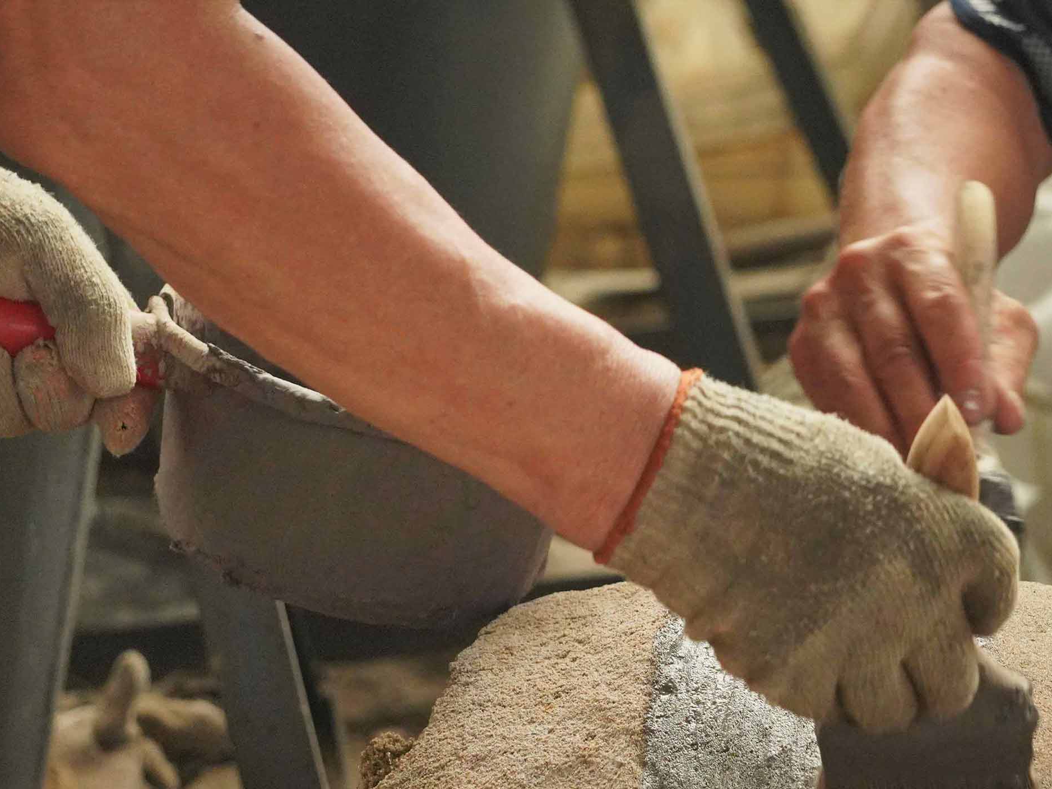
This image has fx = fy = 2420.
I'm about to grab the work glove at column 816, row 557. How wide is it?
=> The work glove at column 816, row 557: about 11.0 cm.
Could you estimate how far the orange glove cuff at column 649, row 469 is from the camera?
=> Roughly 97.1 cm from the viewpoint.
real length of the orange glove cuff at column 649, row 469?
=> About 8.7 cm.
